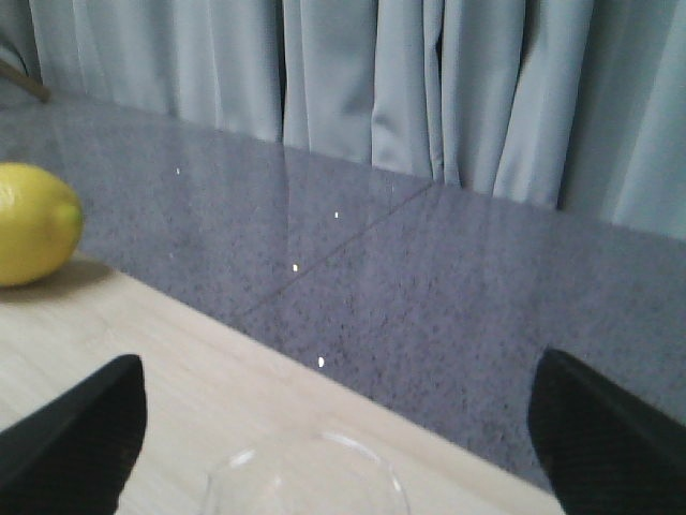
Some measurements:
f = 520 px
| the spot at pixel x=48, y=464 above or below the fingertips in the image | below |
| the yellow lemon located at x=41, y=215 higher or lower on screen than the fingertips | higher |
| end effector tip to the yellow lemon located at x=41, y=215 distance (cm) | 23.3 |
